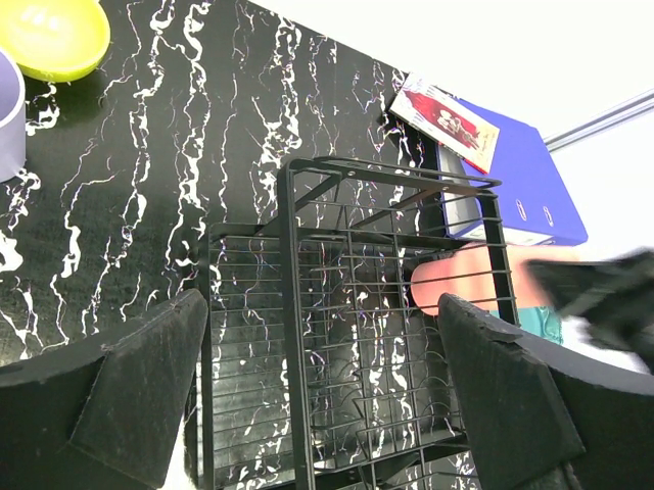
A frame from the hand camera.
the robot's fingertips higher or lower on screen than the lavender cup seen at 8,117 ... lower
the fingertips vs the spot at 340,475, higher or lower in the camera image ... higher
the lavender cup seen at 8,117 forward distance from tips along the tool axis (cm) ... 17.3
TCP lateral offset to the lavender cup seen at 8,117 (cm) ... left by 23.1
